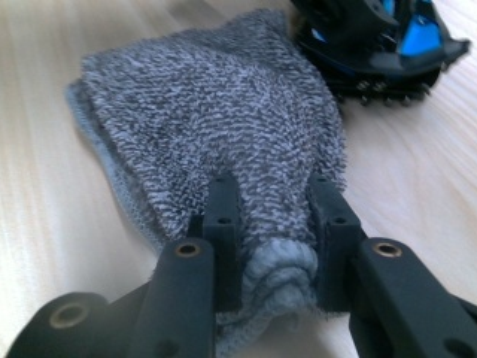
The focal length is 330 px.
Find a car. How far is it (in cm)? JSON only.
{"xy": [380, 38], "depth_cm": 13.8}
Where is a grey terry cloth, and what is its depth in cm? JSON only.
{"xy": [209, 112], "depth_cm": 10.2}
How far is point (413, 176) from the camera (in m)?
0.13
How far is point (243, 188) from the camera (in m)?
0.09
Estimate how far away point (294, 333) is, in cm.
10.0
